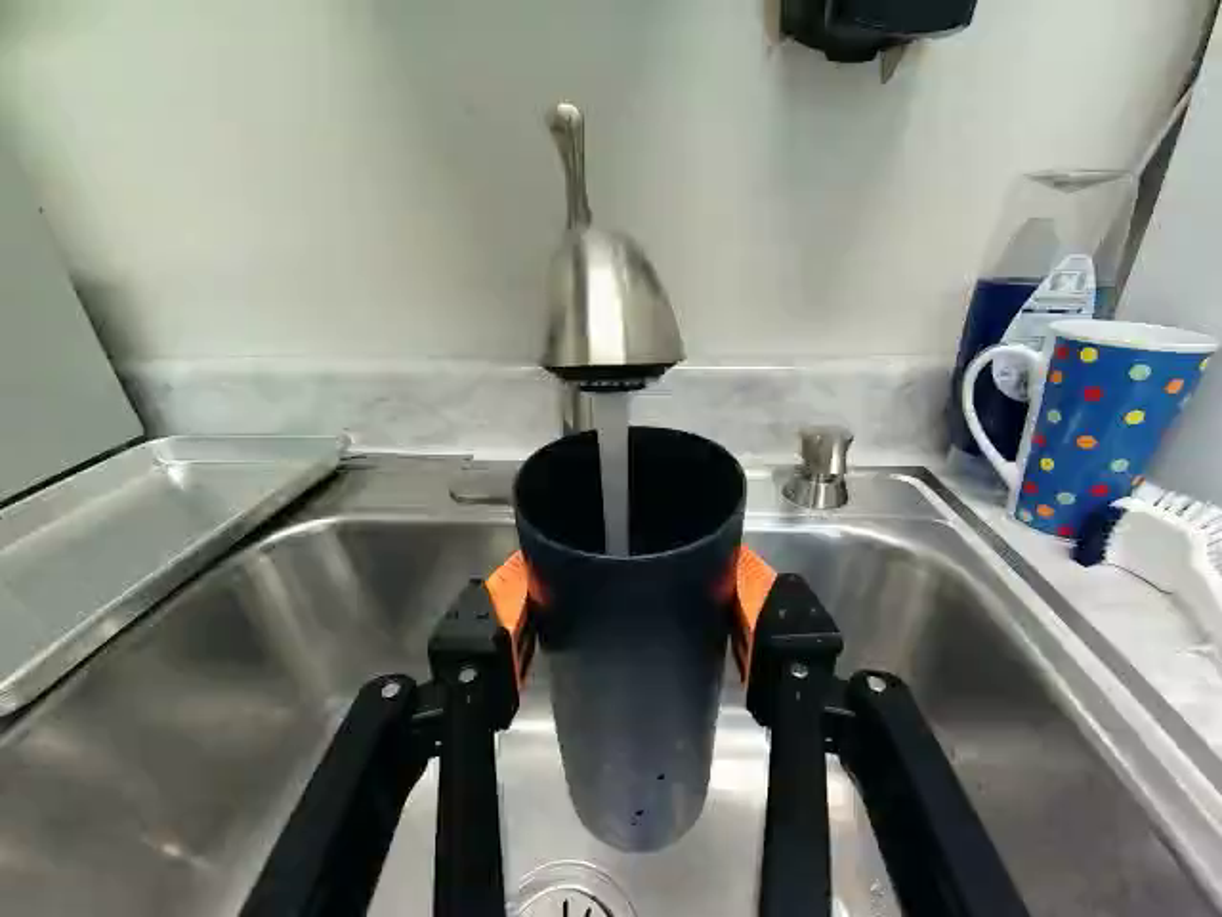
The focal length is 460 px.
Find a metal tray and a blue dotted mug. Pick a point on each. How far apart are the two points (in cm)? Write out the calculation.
Metal tray: at (104, 543), depth ≈ 33.9 cm
Blue dotted mug: at (1114, 383), depth ≈ 27.2 cm
Offset across the image ≈ 71.2 cm
Depth offset = 33.9 - 27.2 = 6.7 cm
Distance = √(offset across the image² + depth offset²) = √(71.2² + 6.7²) = 71.5 cm
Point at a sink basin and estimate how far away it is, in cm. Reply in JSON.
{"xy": [155, 778], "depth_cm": 26.4}
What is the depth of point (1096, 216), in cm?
32.2
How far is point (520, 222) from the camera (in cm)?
40.9
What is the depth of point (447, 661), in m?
0.12
